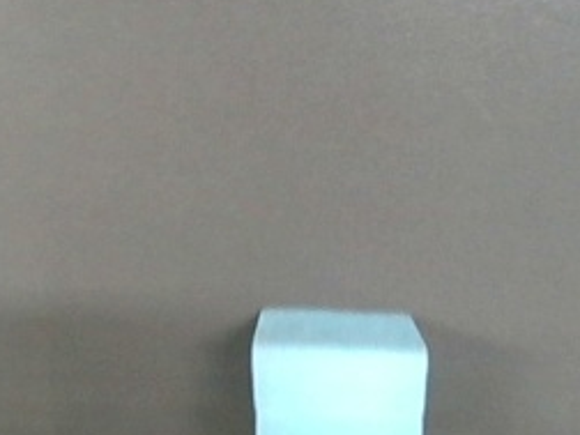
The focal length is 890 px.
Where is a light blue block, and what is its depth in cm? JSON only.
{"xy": [339, 374], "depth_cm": 30.2}
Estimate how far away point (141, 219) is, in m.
0.36
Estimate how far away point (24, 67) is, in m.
0.36
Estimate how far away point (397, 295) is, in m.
0.35
